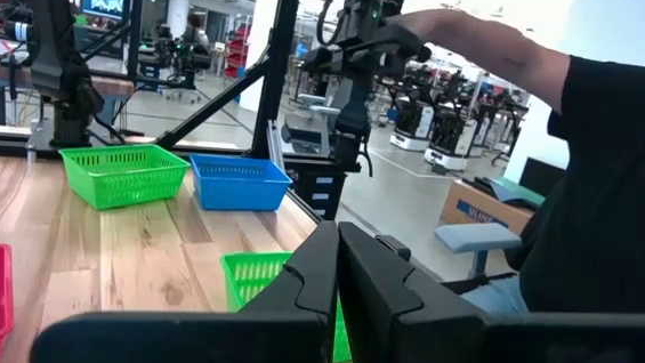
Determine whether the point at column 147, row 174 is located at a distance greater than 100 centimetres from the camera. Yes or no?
no

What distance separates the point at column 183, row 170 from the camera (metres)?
0.584 metres

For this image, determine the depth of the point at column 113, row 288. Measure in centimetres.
36.8 centimetres

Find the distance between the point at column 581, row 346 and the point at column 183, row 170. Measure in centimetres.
60.2 centimetres

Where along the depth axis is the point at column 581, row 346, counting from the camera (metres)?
0.036 metres

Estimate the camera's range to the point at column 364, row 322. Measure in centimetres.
7.7 centimetres

